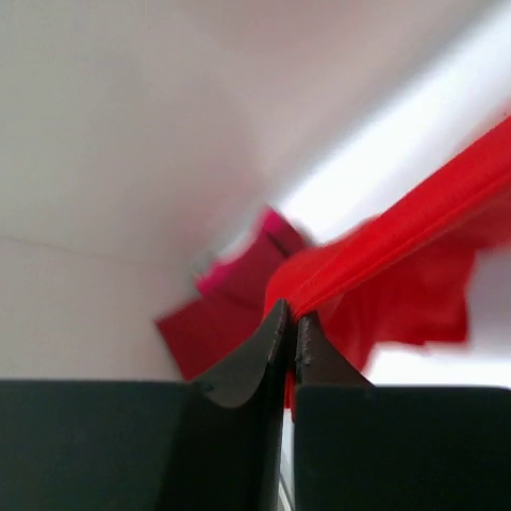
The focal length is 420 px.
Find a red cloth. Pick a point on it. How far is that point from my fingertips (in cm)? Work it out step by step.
Where the fingertips would meet: pixel (294, 306), depth: about 14.9 cm
Red cloth: pixel (216, 322), depth: about 60.5 cm
Ahead = object depth - fingertip depth = 60.5 - 14.9 = 45.6 cm
Right of the fingertips: about -13.2 cm
Down from the fingertips: about 7.4 cm
Distance = sqrt(ahead^2 + right^2 + down^2) = sqrt(45.6^2 + (-13.2)^2 + 7.4^2) = 48.0 cm
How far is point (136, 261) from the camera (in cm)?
67.3
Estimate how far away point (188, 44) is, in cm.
42.6
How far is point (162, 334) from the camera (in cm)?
62.7
